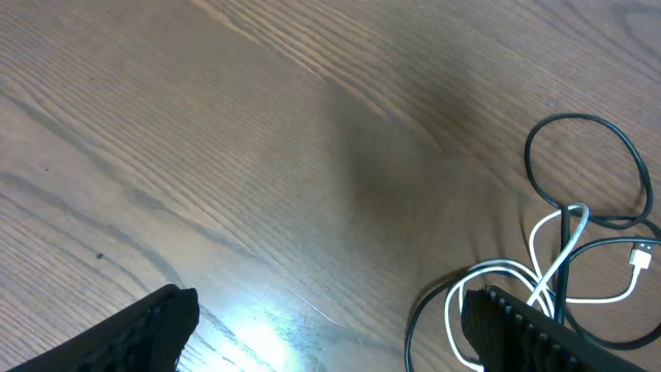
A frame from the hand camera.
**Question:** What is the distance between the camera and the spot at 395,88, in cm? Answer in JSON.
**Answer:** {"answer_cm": 34.4}

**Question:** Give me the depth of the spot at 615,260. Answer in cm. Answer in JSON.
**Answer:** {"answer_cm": 31.0}

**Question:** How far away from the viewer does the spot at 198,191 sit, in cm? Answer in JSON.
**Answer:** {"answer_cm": 32.0}

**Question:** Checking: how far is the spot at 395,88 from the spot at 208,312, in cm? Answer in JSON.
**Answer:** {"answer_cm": 28.0}

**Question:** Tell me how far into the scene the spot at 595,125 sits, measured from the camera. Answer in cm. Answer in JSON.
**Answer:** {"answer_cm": 33.8}

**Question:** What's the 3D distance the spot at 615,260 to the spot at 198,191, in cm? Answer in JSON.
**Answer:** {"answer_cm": 39.7}

